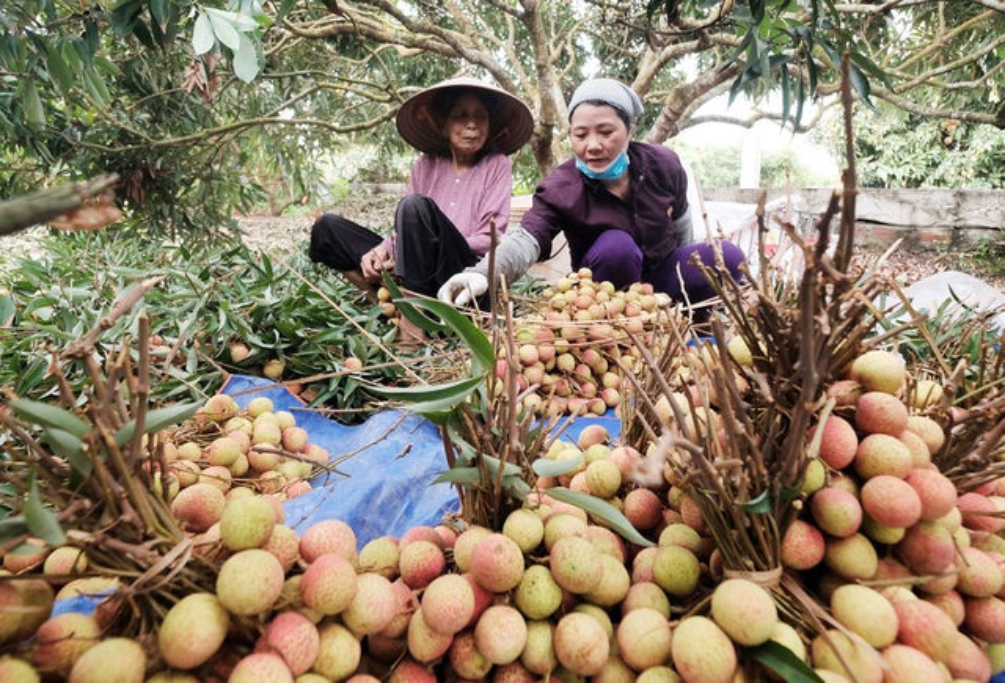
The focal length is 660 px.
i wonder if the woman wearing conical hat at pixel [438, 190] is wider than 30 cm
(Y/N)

Y

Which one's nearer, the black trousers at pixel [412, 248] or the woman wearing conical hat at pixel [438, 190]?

the black trousers

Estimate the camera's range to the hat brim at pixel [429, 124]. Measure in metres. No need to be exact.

2.07 m

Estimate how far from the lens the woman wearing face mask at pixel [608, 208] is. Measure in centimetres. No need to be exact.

187 cm

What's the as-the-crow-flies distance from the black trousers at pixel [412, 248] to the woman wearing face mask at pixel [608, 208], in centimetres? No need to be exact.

56 cm

